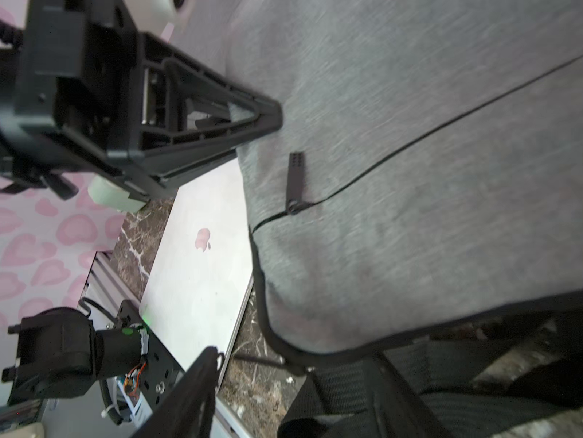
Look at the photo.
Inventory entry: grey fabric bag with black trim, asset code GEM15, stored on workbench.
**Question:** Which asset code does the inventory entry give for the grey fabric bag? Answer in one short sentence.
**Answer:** The asset code for the grey fabric bag is GEM15.

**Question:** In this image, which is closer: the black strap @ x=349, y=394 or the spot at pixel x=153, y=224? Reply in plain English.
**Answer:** That's the black strap @ x=349, y=394.

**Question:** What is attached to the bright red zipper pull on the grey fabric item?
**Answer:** The zipper pull on the grey fabric item is black, not red, and it is attached to the zipper slider.

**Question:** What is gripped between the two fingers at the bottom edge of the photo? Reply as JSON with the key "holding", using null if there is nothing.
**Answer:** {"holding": null}

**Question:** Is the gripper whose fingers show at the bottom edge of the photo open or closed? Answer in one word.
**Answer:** Open

